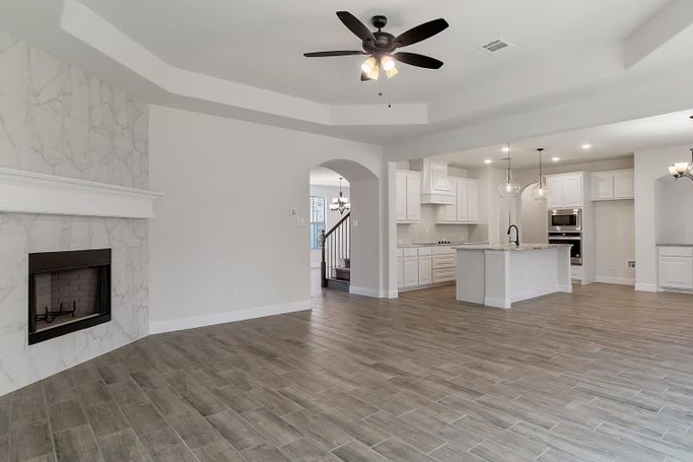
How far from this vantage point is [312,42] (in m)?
4.16

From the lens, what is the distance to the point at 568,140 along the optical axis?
7.35 metres

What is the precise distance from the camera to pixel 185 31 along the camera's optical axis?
402 centimetres

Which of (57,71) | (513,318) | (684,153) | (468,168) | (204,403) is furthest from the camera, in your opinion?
(468,168)

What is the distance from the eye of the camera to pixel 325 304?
716 centimetres

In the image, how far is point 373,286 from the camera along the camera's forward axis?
7888mm

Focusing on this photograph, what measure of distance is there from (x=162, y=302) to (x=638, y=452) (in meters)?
5.01

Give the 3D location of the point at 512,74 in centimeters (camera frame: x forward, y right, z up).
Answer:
(485, 199, 187)

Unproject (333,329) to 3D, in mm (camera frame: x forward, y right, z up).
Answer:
(5337, -148, -1235)

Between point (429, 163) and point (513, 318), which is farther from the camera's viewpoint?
point (429, 163)

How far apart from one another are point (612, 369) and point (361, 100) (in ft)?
14.6

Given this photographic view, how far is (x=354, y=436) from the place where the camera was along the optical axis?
2.57 m

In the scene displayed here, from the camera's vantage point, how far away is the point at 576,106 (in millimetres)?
4902

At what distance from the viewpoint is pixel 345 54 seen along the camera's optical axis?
11.7ft

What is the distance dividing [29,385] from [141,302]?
1.54 meters

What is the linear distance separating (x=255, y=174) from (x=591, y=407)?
4.93 m

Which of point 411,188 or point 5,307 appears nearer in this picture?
point 5,307

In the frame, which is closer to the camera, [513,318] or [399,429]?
[399,429]

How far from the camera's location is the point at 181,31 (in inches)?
159

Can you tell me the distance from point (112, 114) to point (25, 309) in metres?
2.13

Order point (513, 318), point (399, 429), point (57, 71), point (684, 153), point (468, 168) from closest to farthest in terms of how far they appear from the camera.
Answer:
point (399, 429) → point (57, 71) → point (513, 318) → point (684, 153) → point (468, 168)

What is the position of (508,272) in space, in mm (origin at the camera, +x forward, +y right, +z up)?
(6560, 2615, -666)

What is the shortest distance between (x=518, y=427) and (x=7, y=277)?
400cm
